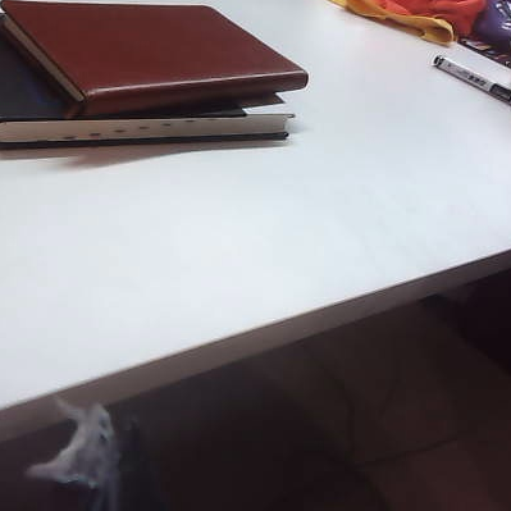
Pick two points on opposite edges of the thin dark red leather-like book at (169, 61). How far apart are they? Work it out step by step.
Actual size ≈ 22.7 cm
Edges: (28, 57), (297, 65)
Apparent size = √((297 - 28)² + (65 - 57)²) = 269 px
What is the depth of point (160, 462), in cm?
103.2
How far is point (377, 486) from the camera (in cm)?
109.8
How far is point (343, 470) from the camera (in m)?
1.107
